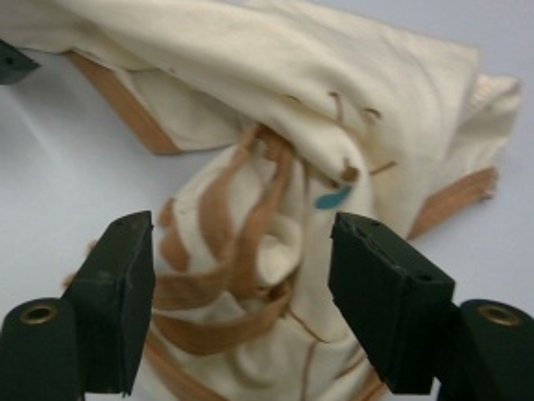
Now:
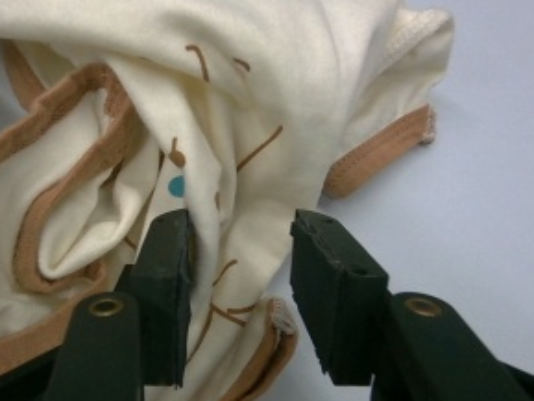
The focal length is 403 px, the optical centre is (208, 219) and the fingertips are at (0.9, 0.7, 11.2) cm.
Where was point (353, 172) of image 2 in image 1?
[423, 219]
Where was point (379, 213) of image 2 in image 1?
[441, 256]
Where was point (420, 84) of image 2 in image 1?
[488, 146]
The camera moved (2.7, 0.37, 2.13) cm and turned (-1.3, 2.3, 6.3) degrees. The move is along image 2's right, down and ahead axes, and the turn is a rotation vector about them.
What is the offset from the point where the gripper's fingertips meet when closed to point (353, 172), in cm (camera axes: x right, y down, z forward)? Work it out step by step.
Same point in image 1: (423, 219)
Lens distortion: small
With the camera's turn undone = (423, 219) rotated by (1.3, -2.3, -6.3) degrees = (401, 188)
Disparity in x = 401 − 353 = 48 px
Pixels from centre = 401 − 208 = 193 px
Depth = (focal length × move right − pixels from centre × move ahead) / disparity = (403 × 2.7 − 193 × 2.13) / 48 = (1088.1 − 411.09) / 48 = 677.01 / 48 = 14.1 cm
Right of the camera = (x − centre x) × depth / focal length = (353 − 208) × 14.1 / 403 = 5.1 cm
Down from the camera = (y − centre y) × depth / focal length = (172 − 219) × 14.1 / 403 = -1.6 cm
From the fingertips = (right, down, depth) − fingertips = (5.1, -1.6, 14.1) − (0.9, 0.7, 11.2) = (4.2, -2.3, 2.9) cm
If I closed now, would that point be between the fingertips? no
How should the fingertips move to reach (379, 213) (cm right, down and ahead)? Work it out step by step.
Same point in image 1: (441, 256)
Lens distortion: small
With the camera's turn undone = (441, 256) rotated by (1.3, -2.3, -6.3) degrees = (422, 222)
Disparity in x = 422 − 379 = 43 px
Pixels from centre = 422 − 208 = 214 px
Depth = (focal length × move right − pixels from centre × move ahead) / disparity = (403 × 2.7 − 214 × 2.13) / 43 = (1088.1 − 455.82) / 43 = 632.28 / 43 = 14.7 cm
Right of the camera = (x − centre x) × depth / focal length = (379 − 208) × 14.7 / 403 = 6.2 cm
Down from the camera = (y − centre y) × depth / focal length = (213 − 219) × 14.7 / 403 = -0.2 cm
From the fingertips = (right, down, depth) − fingertips = (6.2, -0.2, 14.7) − (0.9, 0.7, 11.2) = (5.3, -0.9, 3.5) cm
If I closed now, would that point be between the fingertips? no
